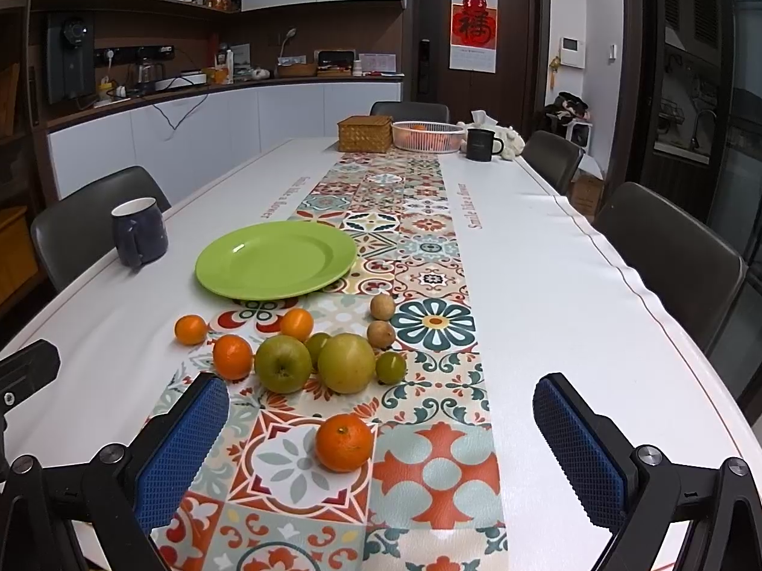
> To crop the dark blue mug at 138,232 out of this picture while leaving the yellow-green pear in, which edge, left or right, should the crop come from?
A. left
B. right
A
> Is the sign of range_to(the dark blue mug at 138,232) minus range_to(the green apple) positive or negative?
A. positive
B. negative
A
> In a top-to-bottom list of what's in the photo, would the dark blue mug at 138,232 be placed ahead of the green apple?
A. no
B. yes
B
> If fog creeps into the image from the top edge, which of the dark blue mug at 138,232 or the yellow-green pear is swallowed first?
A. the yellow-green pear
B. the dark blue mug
B
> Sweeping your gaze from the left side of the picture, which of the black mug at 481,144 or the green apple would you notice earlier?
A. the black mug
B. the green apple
B
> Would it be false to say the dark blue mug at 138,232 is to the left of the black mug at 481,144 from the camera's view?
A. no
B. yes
A
